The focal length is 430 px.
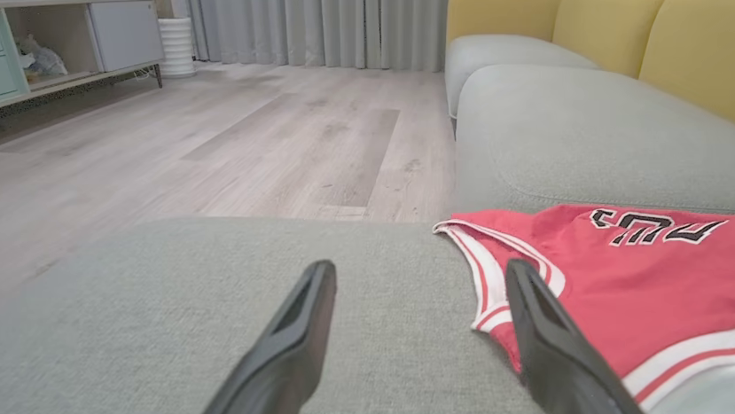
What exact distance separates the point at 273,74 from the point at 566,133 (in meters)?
2.831

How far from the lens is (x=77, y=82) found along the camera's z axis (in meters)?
2.118

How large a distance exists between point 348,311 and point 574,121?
2.099ft

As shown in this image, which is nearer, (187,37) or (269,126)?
(269,126)

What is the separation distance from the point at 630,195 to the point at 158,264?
52.4 centimetres

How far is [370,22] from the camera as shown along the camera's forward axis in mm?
3430

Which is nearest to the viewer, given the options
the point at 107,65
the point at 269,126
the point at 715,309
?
the point at 715,309

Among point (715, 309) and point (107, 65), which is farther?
point (107, 65)

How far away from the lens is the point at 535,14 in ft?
8.045

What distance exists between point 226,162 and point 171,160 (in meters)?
0.204

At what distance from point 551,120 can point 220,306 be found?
66.1 centimetres

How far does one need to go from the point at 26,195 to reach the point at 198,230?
129.3cm

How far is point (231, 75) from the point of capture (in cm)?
317.2

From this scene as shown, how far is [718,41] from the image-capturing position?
0.988 meters

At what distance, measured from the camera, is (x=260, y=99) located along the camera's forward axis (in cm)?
248.2

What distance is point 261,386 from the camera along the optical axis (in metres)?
0.070

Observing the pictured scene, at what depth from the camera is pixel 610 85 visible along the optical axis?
1.081 metres

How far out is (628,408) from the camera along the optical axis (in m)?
0.058

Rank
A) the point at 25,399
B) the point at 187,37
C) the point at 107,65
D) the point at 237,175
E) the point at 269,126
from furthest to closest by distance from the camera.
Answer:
the point at 187,37 > the point at 107,65 > the point at 269,126 > the point at 237,175 > the point at 25,399

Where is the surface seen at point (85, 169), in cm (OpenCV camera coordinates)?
(-93.9, -12.2, 155.3)

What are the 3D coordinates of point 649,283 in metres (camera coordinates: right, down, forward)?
(0.170, 0.046, 0.241)

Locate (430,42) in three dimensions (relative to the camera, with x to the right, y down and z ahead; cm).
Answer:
(49.2, -127.6, 341.6)

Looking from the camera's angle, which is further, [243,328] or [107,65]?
[107,65]
